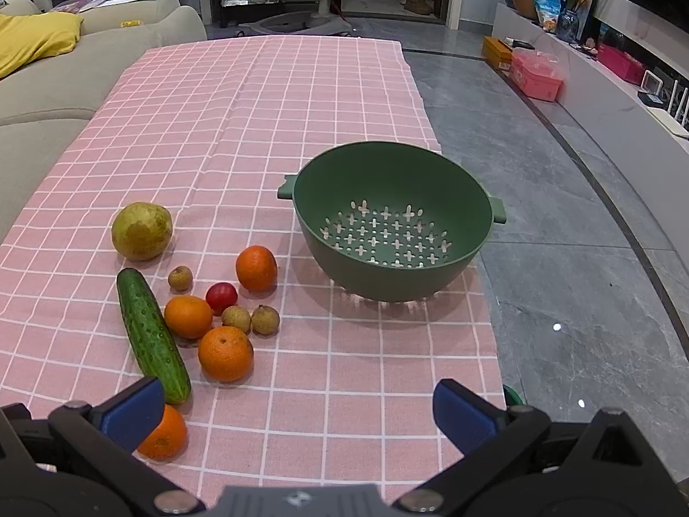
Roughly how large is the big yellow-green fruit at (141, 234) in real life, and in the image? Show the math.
True size: about 6.6 cm
Edge pixels: (141, 201), (141, 261)
Apparent size = 261 - 201 = 60 px
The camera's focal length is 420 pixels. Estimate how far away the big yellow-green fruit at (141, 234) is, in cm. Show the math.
Depth = focal length * true size / apparent size = 420 * 6.6 / 60 = 46.2 cm
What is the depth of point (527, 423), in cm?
7.7
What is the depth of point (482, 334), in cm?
39.3
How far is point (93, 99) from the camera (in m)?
0.822
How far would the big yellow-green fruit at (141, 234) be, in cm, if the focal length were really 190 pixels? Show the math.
Depth = focal length * true size / apparent size = 190 * 6.6 / 60 = 20.9 cm
